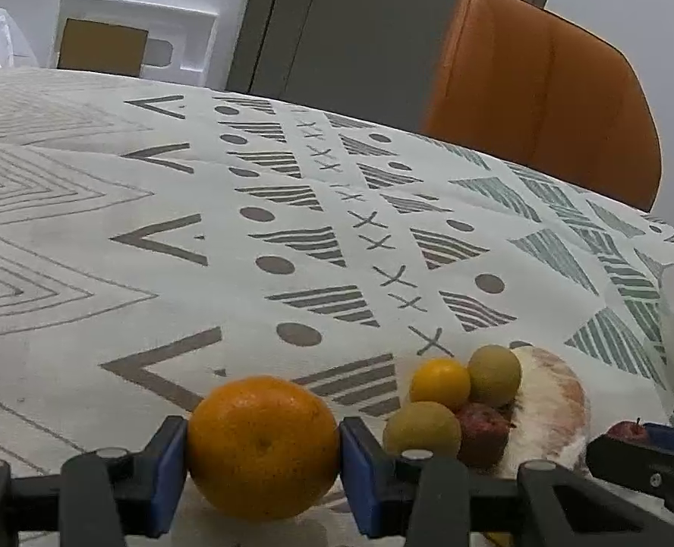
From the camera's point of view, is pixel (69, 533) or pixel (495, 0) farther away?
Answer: pixel (495, 0)
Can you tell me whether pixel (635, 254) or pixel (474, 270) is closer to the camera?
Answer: pixel (474, 270)
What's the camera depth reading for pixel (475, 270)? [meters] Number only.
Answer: 0.31
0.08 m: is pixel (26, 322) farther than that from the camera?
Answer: yes
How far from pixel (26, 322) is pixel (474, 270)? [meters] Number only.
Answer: 0.23
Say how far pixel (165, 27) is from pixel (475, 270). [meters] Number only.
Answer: 1.42
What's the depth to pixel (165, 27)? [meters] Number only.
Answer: 1.43
